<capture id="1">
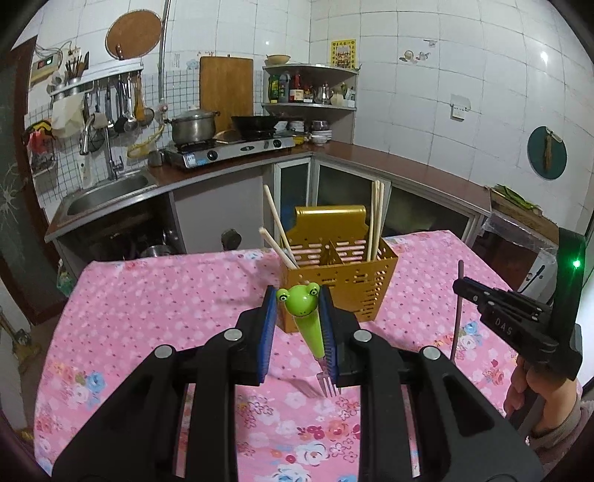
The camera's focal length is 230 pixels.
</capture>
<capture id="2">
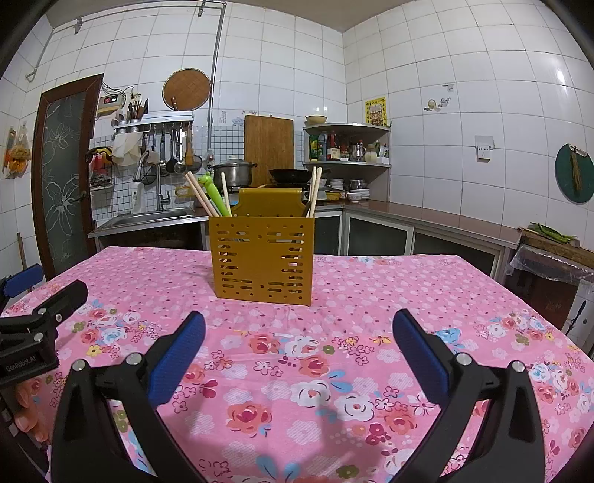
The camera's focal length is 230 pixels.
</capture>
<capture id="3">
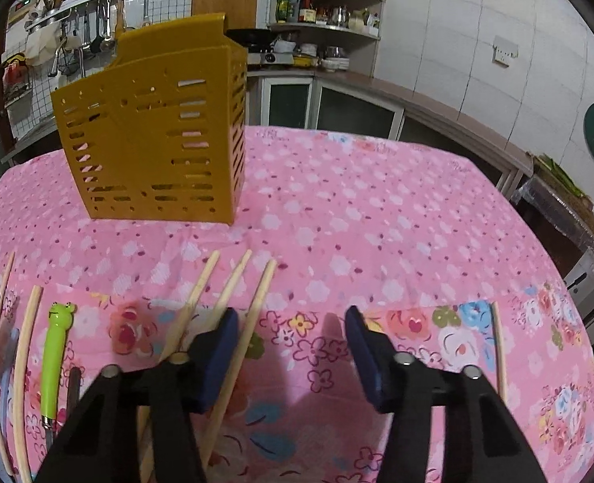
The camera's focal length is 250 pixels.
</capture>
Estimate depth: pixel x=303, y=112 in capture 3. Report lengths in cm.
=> 121.8 cm or so.
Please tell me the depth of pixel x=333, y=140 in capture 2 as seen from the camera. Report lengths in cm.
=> About 173.8 cm from the camera.
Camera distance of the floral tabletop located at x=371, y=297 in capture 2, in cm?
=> Close to 34.5 cm.
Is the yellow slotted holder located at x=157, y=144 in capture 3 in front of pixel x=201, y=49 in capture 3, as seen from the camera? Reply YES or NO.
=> NO.
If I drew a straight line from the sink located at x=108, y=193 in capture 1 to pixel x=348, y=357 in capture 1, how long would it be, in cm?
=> Around 116.9 cm, point to point.
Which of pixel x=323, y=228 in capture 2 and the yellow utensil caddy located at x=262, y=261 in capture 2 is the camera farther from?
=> Looks like pixel x=323, y=228 in capture 2.
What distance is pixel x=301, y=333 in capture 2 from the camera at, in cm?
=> Roughly 26.6 cm.
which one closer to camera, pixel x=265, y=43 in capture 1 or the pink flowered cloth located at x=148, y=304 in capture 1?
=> The pink flowered cloth located at x=148, y=304 in capture 1 is nearer the lens.
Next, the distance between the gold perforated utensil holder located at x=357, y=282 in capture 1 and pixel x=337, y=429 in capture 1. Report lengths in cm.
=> Best guess: 20.0 cm.
